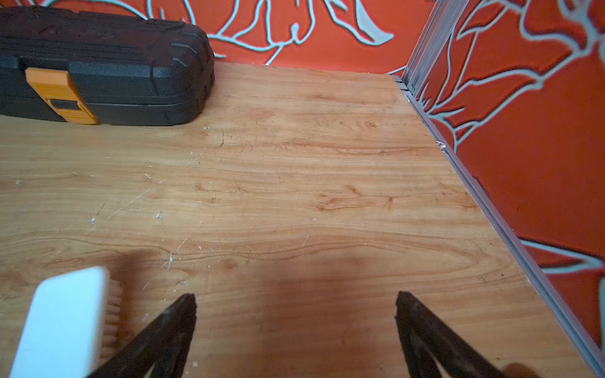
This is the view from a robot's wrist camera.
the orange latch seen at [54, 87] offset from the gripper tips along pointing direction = 16.4 centimetres
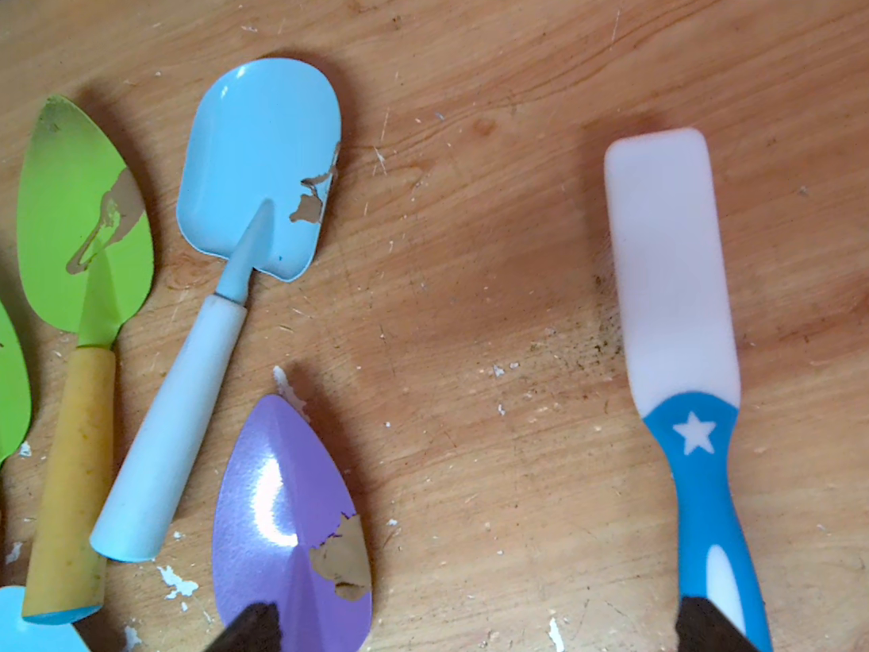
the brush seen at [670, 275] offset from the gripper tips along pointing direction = 10.5 centimetres
